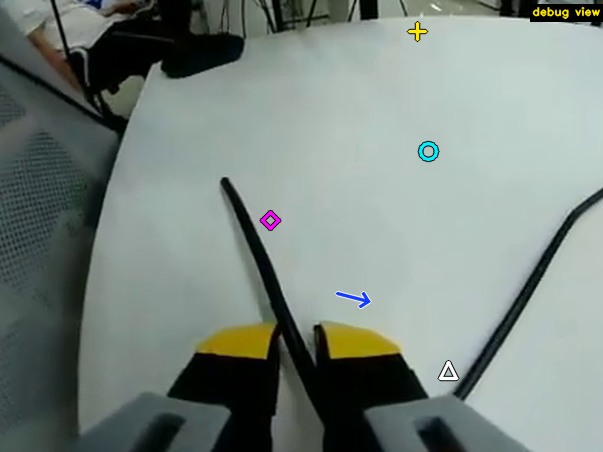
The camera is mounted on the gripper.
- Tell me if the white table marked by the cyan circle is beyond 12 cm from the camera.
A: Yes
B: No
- A
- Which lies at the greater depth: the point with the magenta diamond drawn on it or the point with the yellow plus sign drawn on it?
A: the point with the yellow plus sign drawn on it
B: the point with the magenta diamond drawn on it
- A
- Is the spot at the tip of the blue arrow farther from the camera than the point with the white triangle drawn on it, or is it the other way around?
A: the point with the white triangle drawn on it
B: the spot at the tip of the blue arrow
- B
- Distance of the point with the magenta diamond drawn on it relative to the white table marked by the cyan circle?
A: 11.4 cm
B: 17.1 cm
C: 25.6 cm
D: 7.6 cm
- A
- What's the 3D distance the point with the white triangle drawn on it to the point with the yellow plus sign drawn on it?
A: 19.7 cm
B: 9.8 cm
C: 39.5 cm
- C
